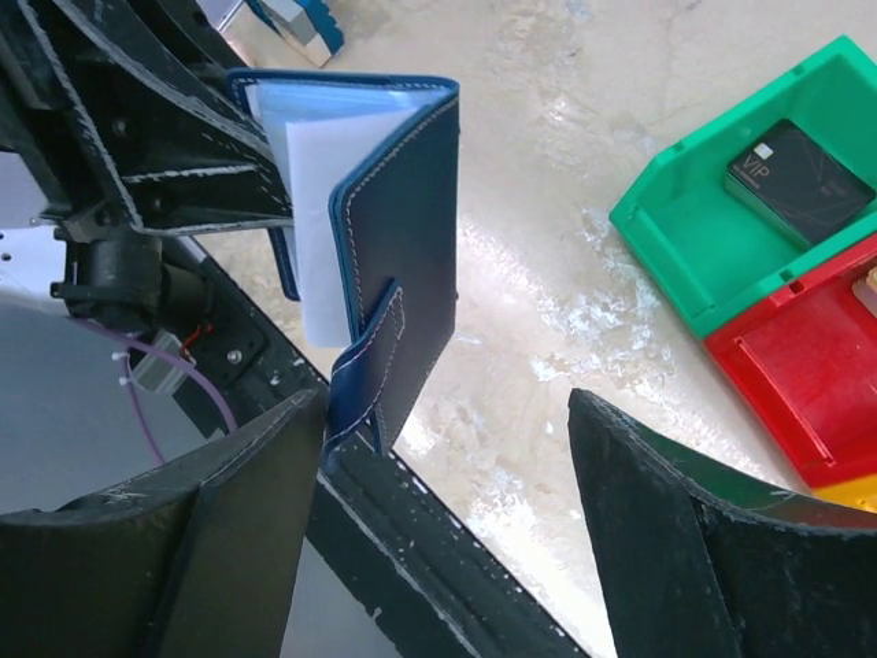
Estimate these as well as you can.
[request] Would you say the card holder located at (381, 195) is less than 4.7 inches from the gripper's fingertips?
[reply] yes
